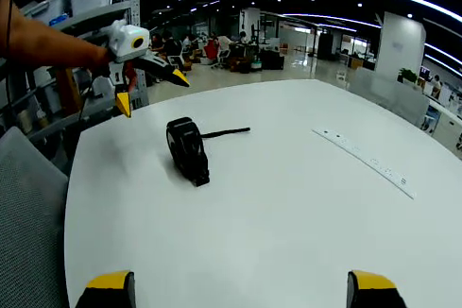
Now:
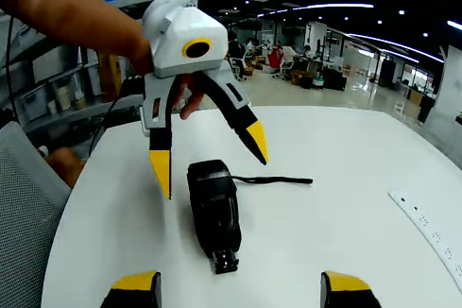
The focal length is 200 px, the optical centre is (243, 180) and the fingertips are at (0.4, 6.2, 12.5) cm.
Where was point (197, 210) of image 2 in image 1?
[177, 146]
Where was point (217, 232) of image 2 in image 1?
[192, 156]
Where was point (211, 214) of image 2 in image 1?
[187, 143]
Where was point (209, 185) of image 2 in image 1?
[182, 127]
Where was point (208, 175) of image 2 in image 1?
[181, 123]
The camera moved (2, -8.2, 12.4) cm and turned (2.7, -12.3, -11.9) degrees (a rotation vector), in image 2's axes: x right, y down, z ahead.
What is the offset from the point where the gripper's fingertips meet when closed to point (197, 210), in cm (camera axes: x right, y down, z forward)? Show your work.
Same point in image 1: (177, 146)
Lens distortion: too large to triangulate
Estimated depth ≈ 19.1 cm
Right of the camera = (x - centre x) · depth / focal length = (197 - 243) · 19.1 / 200 = -4.4 cm
Down from the camera = (y - centre y) · depth / focal length = (210 - 180) · 19.1 / 200 = 2.9 cm
From the fingertips = (right, down, depth) - fingertips = (-4.4, 2.9, 19.1) - (0.4, 6.2, 12.5) = (-4.8, -3.3, 6.6) cm
Is that point where the fingertips would close? no
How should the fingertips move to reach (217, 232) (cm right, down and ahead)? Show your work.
Same point in image 1: (192, 156)
Lens distortion: small
With the camera's turn undone = (192, 156) rotated by (-2.7, 12.3, 11.9) degrees = (241, 161)
Parallax in y = 161 - 232 = -71 px
Pixels from centre = 161 - 180 = -19 px
Depth = (focal length · move down - pixels from centre · move ahead) / parallax = (200 · (-8.2) - (-19) · 12.4) / (-71) = (-1640 - (-235.6)) / (-71) = -1404.4 / (-71) = 19.8 cm
Right of the camera ≈ -2.6 cm
Down from the camera ≈ 5.3 cm
From the fingertips = (right, down, depth) - fingertips = (-2.6, 5.3, 19.8) - (0.4, 6.2, 12.5) = (-3.0, -0.9, 7.3) cm
Is that point where the fingertips would close? no
